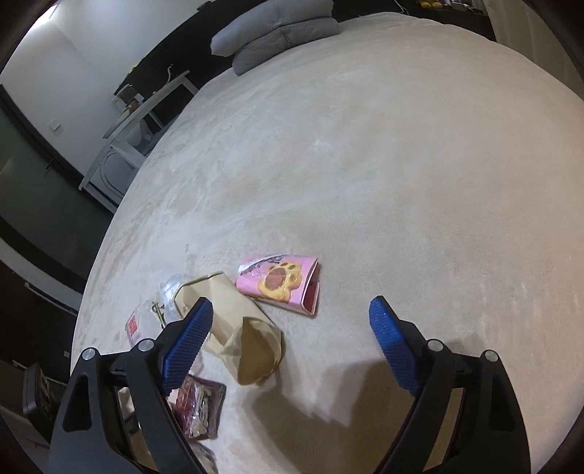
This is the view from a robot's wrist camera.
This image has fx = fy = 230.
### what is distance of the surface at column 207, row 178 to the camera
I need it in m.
0.338 m

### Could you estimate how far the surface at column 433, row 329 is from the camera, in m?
0.115 m

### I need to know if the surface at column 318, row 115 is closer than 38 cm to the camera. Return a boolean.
true

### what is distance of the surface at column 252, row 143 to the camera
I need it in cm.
33.0 cm

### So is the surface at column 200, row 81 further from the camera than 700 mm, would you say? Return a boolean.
true

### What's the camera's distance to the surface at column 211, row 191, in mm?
311 mm

